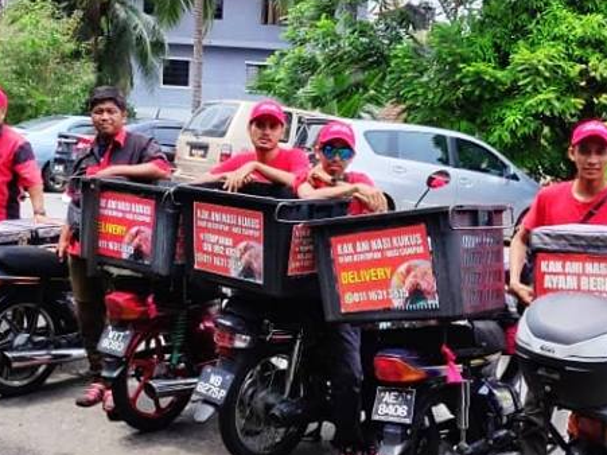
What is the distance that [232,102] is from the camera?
16457 mm

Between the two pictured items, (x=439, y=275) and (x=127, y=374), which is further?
(x=127, y=374)

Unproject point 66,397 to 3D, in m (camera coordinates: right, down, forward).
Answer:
(-1.46, 1.05, 6.87)

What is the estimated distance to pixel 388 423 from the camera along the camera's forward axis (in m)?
4.84

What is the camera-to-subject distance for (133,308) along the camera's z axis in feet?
19.4

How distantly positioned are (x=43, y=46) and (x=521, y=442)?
2392 cm

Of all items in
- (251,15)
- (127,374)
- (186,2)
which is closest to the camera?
(127,374)

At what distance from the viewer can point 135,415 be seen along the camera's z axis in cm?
611

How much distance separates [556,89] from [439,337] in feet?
42.4

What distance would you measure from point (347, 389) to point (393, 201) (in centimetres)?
922

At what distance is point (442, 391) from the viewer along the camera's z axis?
4.96 metres

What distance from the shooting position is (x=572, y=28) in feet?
57.9

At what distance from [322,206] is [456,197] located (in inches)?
399

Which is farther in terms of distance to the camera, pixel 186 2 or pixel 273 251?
pixel 186 2

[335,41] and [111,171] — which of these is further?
[335,41]

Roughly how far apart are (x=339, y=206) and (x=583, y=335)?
1836mm

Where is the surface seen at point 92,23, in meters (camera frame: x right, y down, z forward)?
(-6.20, -5.98, 32.24)

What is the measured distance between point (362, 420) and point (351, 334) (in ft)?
1.49

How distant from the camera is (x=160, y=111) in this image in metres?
43.2

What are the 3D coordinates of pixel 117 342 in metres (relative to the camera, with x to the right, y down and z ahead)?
(-0.99, 0.61, 5.91)

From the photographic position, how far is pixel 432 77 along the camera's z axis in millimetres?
18332

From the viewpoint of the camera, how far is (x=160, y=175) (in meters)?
6.32

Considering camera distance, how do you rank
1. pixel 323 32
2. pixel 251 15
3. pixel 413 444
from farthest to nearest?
pixel 251 15 > pixel 323 32 > pixel 413 444
